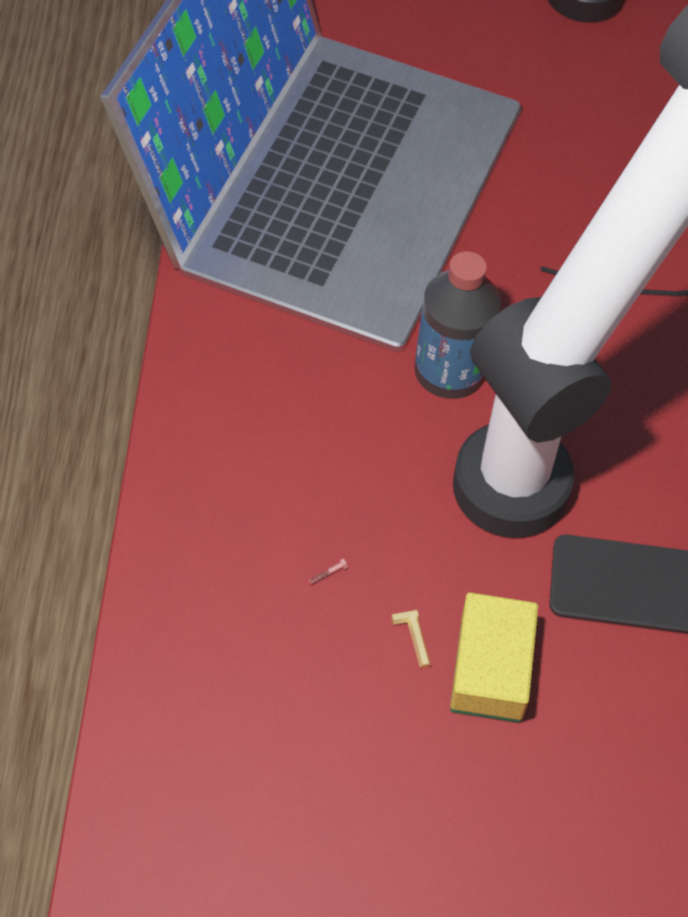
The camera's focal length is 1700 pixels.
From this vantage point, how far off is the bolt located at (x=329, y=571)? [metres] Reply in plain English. The depth of the bolt located at (x=329, y=571) is 1.39 m.
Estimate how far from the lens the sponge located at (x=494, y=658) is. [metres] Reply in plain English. The estimated depth of the sponge located at (x=494, y=658) from the camera is 1.32 m.
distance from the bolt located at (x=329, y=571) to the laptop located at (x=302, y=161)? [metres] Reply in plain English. The real-world distance between the bolt located at (x=329, y=571) and the laptop located at (x=302, y=161) is approximately 0.44 m.
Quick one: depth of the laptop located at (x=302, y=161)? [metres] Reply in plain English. The laptop located at (x=302, y=161) is at a depth of 1.63 m.
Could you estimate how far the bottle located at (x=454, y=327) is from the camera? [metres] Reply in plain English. Seen from the camera, the bottle located at (x=454, y=327) lies at a depth of 1.41 m.
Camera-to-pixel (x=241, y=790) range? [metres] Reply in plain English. Looking through the camera, pixel (x=241, y=790) is about 1.30 m away.
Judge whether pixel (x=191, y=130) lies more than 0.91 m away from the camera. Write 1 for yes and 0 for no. 1
